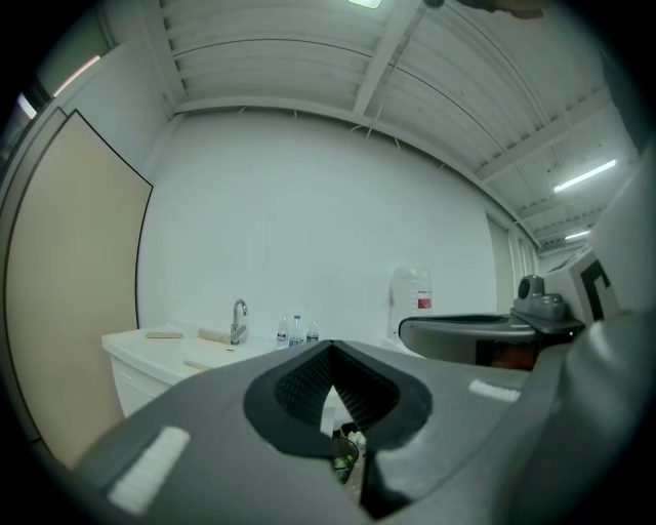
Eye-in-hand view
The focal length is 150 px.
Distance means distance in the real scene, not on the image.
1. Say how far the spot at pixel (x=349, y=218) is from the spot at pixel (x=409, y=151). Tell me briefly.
1239 mm
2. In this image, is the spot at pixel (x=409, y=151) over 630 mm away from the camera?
yes
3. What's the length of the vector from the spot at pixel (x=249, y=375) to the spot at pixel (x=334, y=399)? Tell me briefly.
roughly 505 mm
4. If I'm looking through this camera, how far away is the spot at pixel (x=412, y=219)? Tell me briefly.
Approximately 1193 mm.
